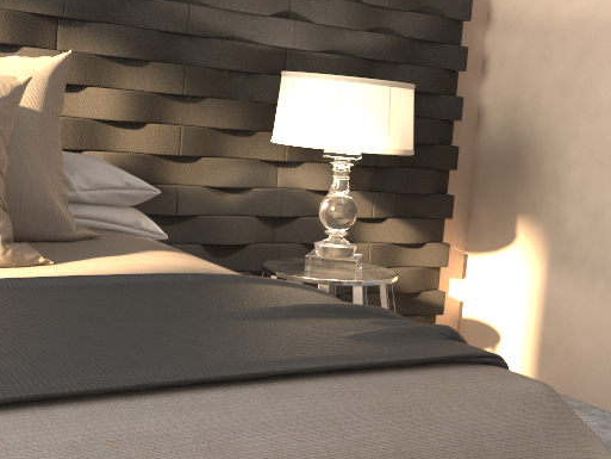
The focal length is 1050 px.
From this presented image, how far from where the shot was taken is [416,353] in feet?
5.89

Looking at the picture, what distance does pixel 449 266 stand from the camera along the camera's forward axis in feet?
14.4

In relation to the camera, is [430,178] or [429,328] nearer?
[429,328]

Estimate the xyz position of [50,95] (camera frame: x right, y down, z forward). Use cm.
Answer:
(-62, -33, 275)

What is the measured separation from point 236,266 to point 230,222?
0.57 feet

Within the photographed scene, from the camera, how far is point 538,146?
403 cm

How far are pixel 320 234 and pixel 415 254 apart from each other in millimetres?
484

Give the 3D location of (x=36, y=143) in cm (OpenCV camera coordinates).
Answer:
(-63, -20, 264)

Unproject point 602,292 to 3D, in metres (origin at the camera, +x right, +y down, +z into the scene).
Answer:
(1.08, 0.23, 3.73)

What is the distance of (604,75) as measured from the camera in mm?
3731

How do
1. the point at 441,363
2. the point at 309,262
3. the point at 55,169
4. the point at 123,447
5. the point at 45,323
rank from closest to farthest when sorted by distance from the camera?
the point at 123,447 < the point at 45,323 < the point at 441,363 < the point at 55,169 < the point at 309,262

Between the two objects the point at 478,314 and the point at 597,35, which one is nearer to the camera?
the point at 597,35

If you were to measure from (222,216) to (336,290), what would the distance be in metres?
0.56

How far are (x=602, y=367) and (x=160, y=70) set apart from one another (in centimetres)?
186

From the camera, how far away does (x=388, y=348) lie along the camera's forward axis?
1.79 meters

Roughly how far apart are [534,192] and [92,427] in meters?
2.93

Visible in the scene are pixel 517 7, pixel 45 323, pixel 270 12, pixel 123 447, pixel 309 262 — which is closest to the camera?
pixel 123 447

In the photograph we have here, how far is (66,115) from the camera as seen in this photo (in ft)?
11.2

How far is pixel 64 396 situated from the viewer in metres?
1.44

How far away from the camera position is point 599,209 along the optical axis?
3746 mm

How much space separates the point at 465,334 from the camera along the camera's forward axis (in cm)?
441

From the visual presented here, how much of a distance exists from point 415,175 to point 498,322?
2.30 feet

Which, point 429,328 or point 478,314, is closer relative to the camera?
point 429,328
